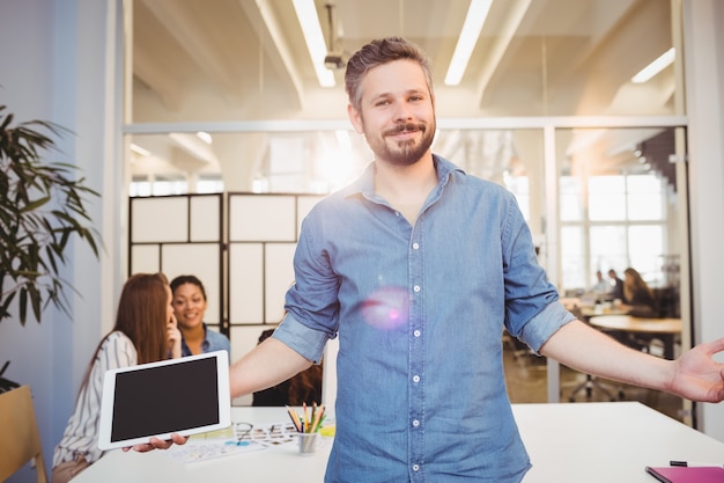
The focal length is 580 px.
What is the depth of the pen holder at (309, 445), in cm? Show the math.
Opposite edges: (307, 432), (307, 454)
Real size ≈ 7.2 cm
Size in the image = 454 - 432 = 22 px
Depth = focal length · real size / size in the image = 580 · 7.2 / 22 = 189.8 cm
